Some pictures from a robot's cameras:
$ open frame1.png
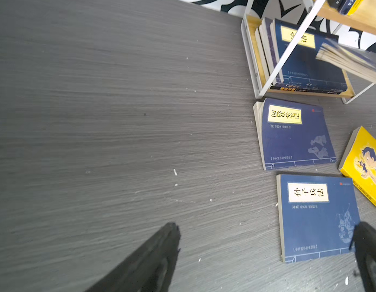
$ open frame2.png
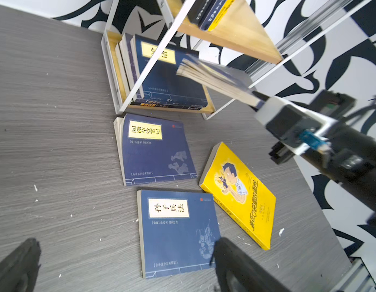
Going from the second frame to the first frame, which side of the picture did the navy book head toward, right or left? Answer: Right.
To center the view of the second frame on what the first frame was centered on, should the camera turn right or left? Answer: Left.
